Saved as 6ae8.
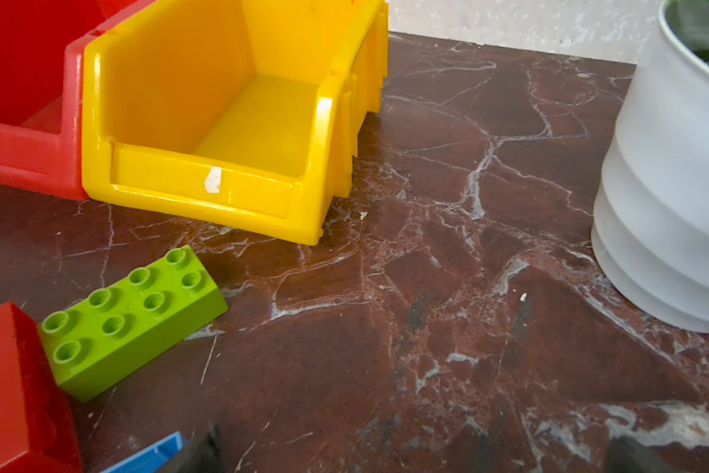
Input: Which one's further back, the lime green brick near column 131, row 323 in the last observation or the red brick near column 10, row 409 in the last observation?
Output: the lime green brick
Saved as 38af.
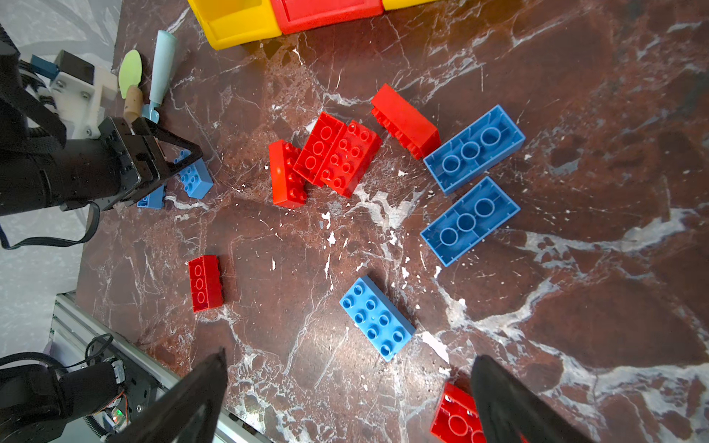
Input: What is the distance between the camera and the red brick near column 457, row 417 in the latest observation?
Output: 185 millimetres
